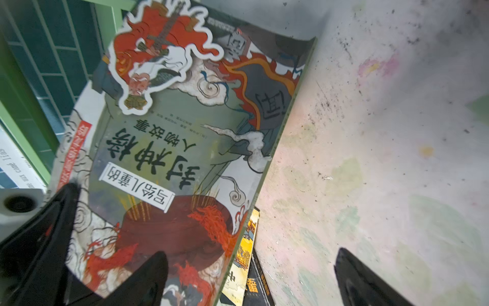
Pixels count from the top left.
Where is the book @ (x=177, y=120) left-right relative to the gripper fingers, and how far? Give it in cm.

6.0 centimetres left

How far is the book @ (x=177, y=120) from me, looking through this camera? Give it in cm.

Approximately 14.5 centimetres

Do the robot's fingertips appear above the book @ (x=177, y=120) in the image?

No

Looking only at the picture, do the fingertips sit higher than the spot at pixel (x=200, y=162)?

No

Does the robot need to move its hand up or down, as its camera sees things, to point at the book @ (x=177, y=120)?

Up

